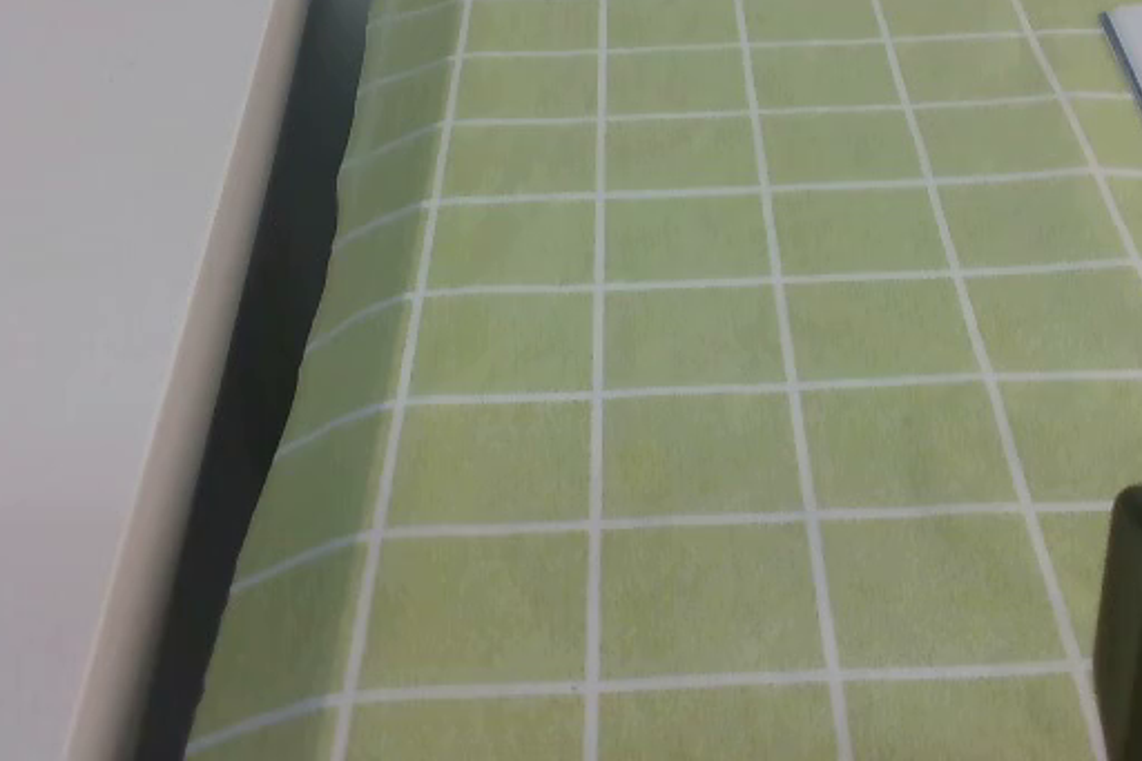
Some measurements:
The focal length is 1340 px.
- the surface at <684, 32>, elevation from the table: 0.0 centimeters
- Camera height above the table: 24.9 centimeters
